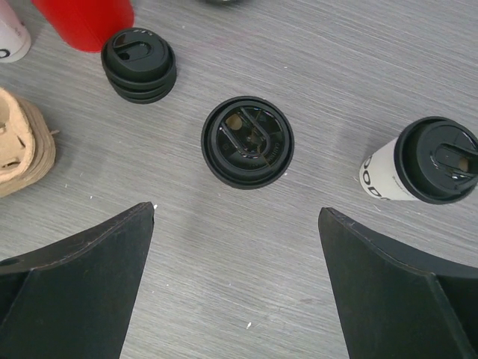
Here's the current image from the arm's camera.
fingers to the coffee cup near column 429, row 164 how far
That's about 22.3 centimeters.
